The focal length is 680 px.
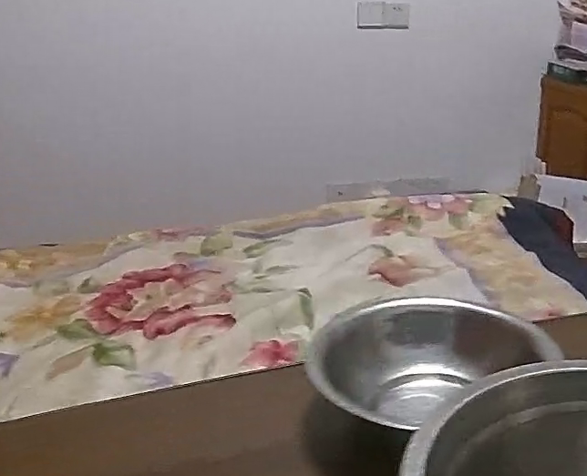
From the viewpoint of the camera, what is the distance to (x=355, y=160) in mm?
2230

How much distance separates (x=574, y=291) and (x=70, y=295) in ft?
2.94

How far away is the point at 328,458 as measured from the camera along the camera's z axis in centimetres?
32.8

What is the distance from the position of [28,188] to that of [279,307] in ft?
4.19

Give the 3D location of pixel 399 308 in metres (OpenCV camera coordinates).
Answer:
(0.062, 0.042, 0.392)

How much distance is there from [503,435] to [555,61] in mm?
2215

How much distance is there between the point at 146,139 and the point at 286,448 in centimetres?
184.2

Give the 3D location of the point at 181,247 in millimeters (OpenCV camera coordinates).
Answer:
(-225, 12, 1361)

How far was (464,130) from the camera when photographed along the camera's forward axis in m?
2.26

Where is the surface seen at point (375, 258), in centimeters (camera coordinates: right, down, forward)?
(15.1, 3.8, 126.1)

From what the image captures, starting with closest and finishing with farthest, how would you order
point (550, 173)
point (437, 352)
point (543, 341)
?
point (543, 341) < point (437, 352) < point (550, 173)

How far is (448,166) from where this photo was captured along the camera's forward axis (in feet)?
7.52

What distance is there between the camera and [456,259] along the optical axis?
1237mm

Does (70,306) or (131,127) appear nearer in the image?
(70,306)

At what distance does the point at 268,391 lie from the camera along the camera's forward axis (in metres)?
0.39

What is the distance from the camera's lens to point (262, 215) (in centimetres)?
222.4

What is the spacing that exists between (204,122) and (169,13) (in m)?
0.37

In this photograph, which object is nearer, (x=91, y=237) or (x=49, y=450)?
(x=49, y=450)

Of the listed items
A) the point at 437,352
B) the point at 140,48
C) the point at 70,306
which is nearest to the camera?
the point at 437,352

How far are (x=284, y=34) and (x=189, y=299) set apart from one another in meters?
1.17

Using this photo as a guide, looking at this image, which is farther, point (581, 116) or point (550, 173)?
point (550, 173)

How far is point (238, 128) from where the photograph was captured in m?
2.12

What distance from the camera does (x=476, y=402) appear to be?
26.5 cm
